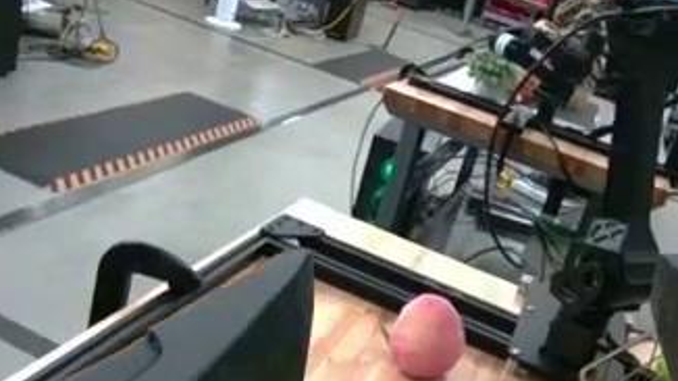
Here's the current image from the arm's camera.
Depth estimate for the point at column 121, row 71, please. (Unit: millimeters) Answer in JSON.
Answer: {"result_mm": 4107}
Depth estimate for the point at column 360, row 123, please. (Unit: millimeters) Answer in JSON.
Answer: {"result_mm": 4304}
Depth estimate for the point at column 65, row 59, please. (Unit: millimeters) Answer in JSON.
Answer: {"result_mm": 4112}
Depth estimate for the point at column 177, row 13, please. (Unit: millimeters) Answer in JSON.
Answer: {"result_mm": 5749}
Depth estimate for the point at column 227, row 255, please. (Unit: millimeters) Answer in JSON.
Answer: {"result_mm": 774}
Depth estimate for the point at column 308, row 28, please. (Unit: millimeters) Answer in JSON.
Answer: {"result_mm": 6132}
